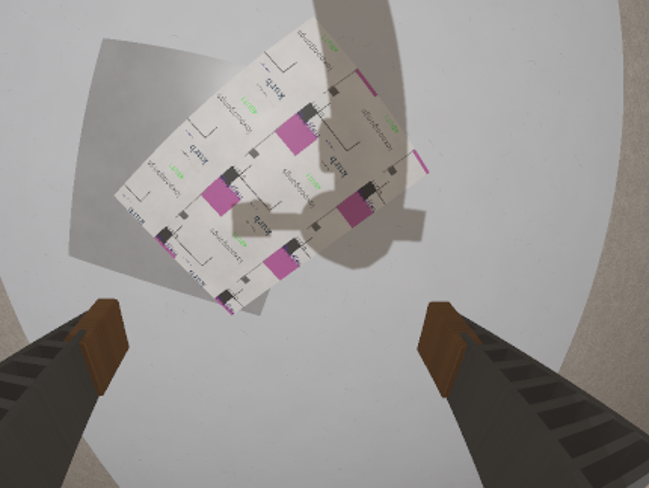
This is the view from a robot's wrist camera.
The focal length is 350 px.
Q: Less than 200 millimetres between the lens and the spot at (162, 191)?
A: no
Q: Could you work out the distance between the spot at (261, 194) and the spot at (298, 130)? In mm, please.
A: 79 millimetres
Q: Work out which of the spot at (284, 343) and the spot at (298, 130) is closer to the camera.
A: Closer: the spot at (298, 130)
